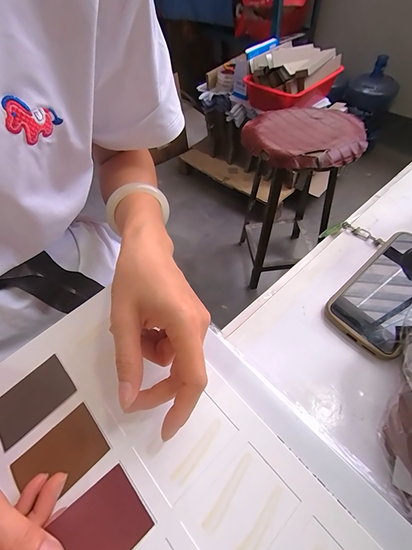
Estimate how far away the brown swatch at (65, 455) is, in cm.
21.7
